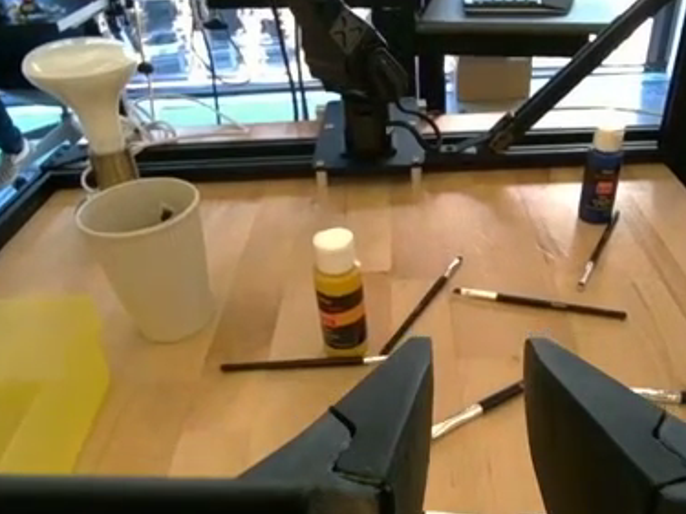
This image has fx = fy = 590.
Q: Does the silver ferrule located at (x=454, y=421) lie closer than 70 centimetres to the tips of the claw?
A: Yes
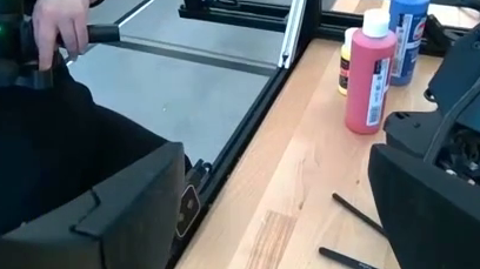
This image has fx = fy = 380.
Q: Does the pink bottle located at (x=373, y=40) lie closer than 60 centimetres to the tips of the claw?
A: Yes
